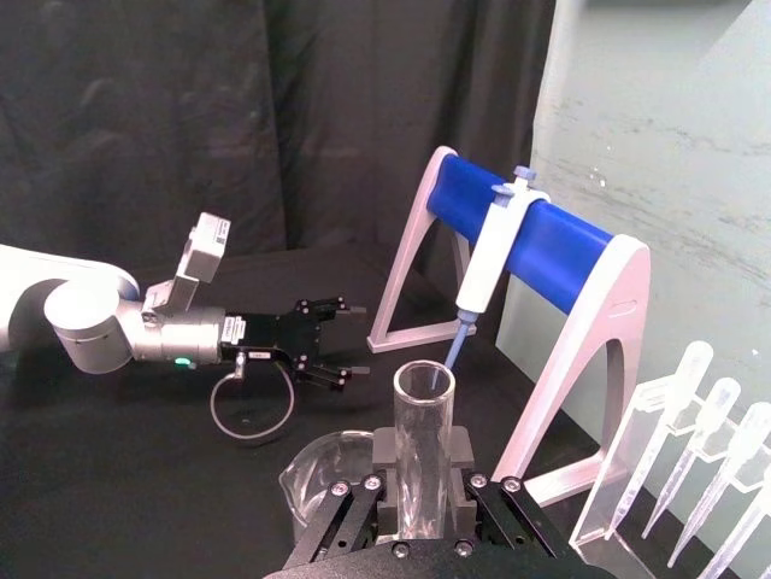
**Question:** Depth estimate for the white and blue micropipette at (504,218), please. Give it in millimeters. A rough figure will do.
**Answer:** 413 mm

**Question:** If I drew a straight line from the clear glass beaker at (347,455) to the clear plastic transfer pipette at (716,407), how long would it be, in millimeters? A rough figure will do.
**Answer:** 256 mm

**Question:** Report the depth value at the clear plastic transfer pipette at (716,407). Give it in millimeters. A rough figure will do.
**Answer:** 298 mm

